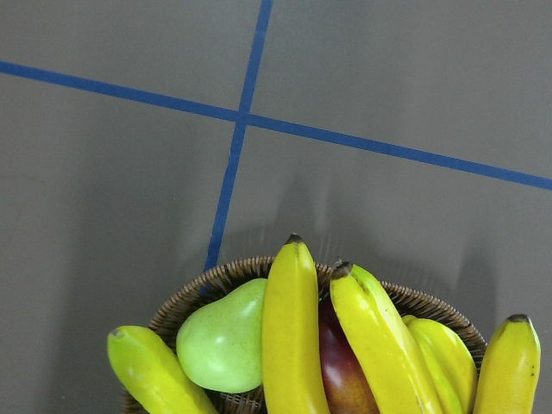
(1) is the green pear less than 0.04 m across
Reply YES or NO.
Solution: NO
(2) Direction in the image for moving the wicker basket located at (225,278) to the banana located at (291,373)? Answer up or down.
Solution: down
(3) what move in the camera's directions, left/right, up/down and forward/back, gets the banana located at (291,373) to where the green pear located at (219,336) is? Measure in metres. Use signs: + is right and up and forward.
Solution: [-0.051, 0.018, 0.019]
